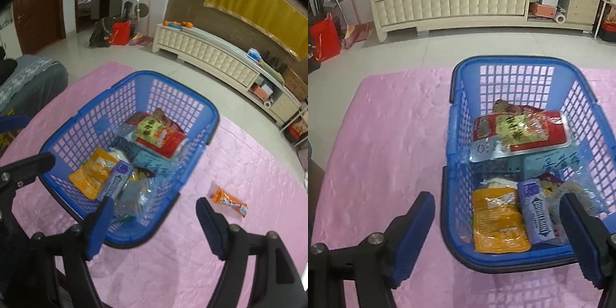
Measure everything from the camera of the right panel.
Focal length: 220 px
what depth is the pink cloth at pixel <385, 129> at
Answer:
Roughly 396 millimetres.
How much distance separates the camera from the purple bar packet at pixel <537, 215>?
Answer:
Roughly 236 millimetres.
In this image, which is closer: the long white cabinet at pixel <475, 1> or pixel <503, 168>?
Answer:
Pixel <503, 168>.
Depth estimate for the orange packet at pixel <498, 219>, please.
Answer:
Roughly 252 millimetres.
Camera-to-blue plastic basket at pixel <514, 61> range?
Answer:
Roughly 286 millimetres.
